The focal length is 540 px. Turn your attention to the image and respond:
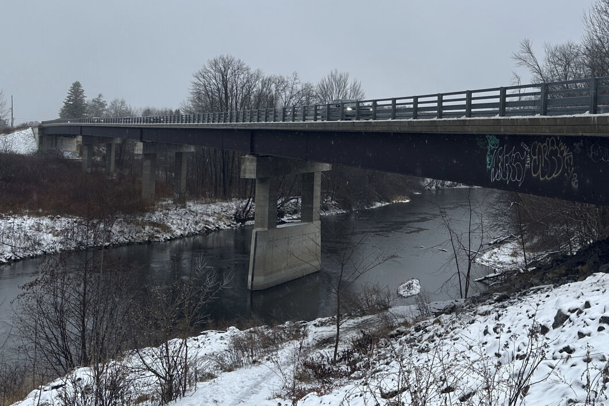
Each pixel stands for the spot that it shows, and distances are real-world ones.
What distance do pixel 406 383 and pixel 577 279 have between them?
23.6 feet

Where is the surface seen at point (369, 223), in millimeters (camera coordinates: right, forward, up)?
(5512, 44969, -1627)

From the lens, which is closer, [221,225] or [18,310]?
[18,310]

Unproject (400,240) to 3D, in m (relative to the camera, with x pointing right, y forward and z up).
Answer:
(6.36, 35.20, -2.46)

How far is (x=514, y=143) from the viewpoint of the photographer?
13.5 m

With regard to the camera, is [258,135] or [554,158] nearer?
[554,158]

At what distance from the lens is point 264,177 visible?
108 ft

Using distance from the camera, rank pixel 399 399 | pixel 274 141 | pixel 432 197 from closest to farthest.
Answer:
1. pixel 399 399
2. pixel 274 141
3. pixel 432 197

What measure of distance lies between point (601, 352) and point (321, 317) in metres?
17.3

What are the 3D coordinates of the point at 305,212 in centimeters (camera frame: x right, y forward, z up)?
(14, 3393, -51)

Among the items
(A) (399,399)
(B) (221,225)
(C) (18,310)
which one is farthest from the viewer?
(B) (221,225)

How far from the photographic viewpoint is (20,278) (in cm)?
3059

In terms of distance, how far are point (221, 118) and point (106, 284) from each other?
107 feet

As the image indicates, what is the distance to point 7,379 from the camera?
15.7 meters

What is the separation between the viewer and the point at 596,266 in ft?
44.0

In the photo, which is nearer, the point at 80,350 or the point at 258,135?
the point at 80,350

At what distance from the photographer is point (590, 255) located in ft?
49.5

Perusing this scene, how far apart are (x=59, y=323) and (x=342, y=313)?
29.5ft

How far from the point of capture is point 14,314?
22.8 metres

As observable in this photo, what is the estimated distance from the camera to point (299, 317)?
24075 mm

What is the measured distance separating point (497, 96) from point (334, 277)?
1788 cm

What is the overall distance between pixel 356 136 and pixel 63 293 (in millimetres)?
12335

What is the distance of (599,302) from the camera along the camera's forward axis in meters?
8.27
